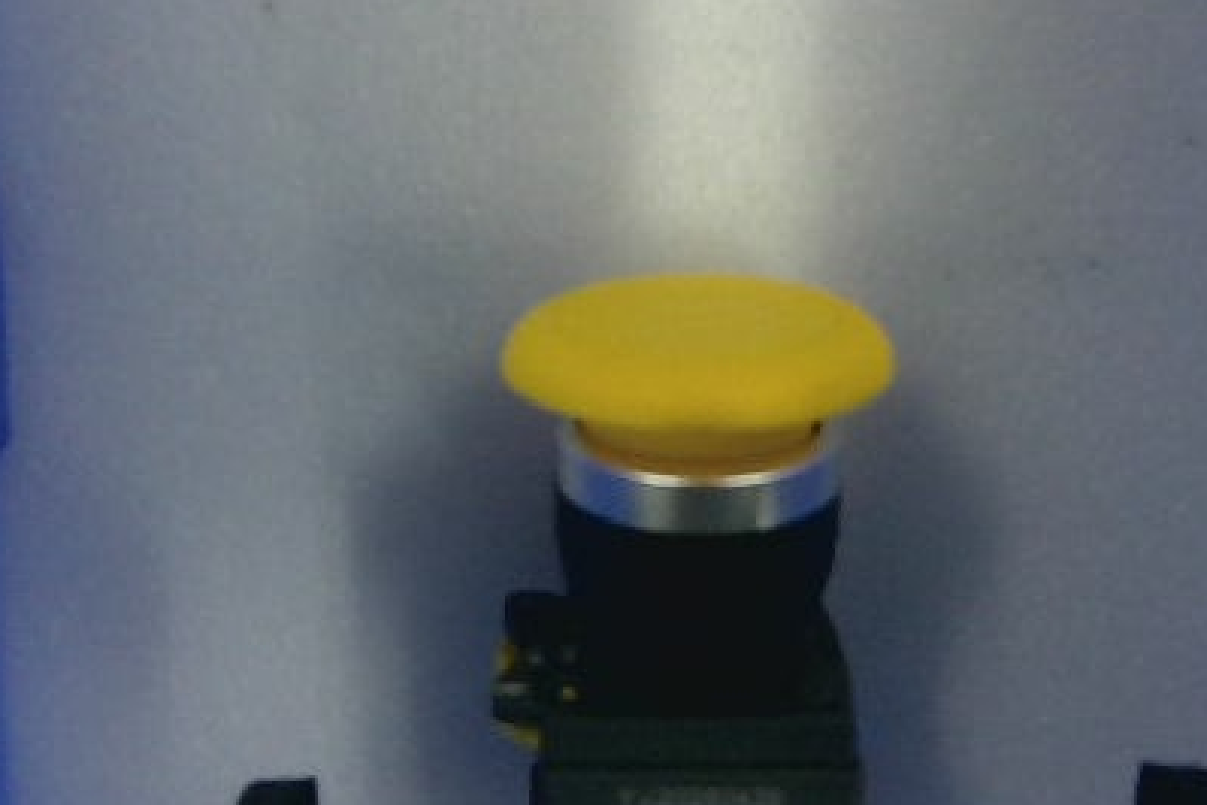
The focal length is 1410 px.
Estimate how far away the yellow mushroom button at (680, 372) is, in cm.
15.7
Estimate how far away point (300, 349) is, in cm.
16.7
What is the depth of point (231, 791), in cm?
17.9
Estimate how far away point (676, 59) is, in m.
0.160
